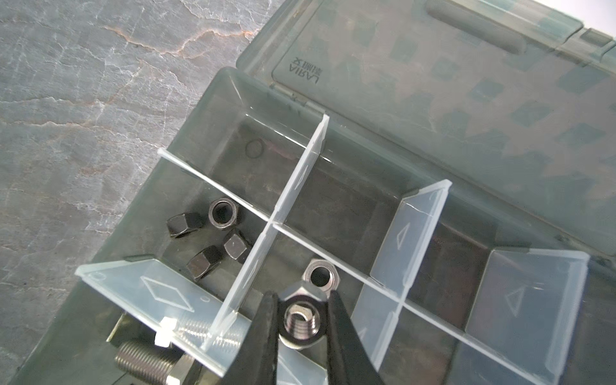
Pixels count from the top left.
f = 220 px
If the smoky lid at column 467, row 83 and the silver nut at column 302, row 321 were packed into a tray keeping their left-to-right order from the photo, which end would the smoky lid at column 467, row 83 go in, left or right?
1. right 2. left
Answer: 1
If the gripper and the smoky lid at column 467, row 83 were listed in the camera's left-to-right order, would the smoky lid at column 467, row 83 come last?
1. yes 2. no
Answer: 1
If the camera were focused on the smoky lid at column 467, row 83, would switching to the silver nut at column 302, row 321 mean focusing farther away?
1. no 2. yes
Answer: 1
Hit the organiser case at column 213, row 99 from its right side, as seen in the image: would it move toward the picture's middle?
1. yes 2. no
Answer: 2
